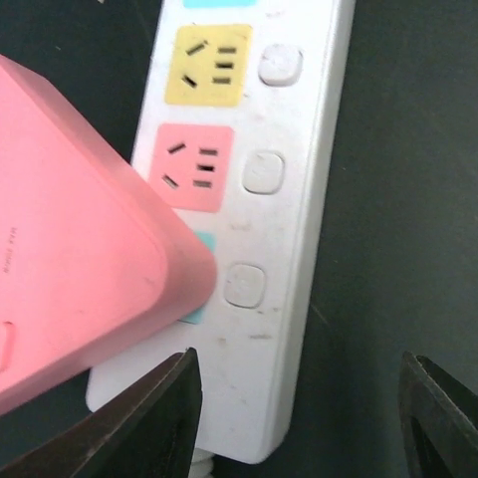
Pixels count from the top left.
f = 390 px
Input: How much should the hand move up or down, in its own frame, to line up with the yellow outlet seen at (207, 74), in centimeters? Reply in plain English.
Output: For the arm to point straight at the yellow outlet seen at (207, 74), its up/down shift in the gripper's frame is 6.5 cm up.
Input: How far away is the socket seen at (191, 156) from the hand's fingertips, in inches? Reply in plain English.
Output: Distance from the claw tips to the socket seen at (191, 156) is estimated at 3.8 in.
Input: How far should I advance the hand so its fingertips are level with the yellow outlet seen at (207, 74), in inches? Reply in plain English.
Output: The along-axis distance from the fingertips to the yellow outlet seen at (207, 74) works out to 3.8 in.
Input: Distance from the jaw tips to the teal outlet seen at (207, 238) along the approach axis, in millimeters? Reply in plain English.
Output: Along where the gripper points, the separation between its tips and the teal outlet seen at (207, 238) is 61 mm.
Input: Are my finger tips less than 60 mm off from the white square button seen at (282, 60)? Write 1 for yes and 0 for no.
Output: 0
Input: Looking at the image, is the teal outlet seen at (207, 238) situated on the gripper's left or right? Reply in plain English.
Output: Horizontally, the teal outlet seen at (207, 238) is offset from the gripper to the left.
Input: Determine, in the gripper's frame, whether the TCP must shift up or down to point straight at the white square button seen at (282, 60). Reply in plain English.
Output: For pointing at the white square button seen at (282, 60), the required vertical shift in the end effector's frame is up.
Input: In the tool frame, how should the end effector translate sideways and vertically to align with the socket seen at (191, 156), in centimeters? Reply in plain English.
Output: Aligning the claw with the socket seen at (191, 156) in the gripper's frame takes 4.3 cm left and 3.5 cm up.
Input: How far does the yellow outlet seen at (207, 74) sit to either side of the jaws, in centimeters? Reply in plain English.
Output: The sideways correction needed to align the end effector with the yellow outlet seen at (207, 74) is 3.8 cm left.
